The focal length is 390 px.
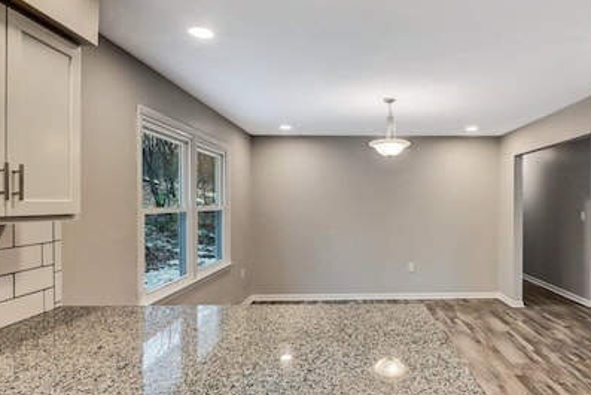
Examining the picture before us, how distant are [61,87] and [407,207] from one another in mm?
4580

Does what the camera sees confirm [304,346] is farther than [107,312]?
No

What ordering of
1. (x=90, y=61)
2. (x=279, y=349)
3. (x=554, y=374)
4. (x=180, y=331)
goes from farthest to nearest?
(x=554, y=374) > (x=90, y=61) > (x=180, y=331) > (x=279, y=349)

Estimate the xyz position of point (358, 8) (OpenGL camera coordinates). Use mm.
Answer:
(325, 932, -1943)

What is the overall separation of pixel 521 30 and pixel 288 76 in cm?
166

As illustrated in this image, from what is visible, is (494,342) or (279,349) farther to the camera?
(494,342)

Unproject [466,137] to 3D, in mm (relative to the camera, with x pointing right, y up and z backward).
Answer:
(2501, 864, -5377)

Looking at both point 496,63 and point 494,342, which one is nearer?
point 496,63

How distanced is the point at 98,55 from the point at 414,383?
2384 mm

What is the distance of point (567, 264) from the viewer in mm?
5271

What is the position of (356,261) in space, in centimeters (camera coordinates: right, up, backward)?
(92, -93, -559)

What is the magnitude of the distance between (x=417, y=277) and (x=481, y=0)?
434cm

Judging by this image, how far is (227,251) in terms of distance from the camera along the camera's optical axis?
192 inches

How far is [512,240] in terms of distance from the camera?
4.90 m

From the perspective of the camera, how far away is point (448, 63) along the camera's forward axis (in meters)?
2.59

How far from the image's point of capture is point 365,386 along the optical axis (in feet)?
3.56

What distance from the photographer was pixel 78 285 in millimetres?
2264

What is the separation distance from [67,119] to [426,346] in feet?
5.35

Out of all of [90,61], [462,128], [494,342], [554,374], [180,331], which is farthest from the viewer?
[462,128]

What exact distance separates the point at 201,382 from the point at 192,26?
1864mm

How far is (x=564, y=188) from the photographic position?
17.5 feet

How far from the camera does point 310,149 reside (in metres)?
5.68

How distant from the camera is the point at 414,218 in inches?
215
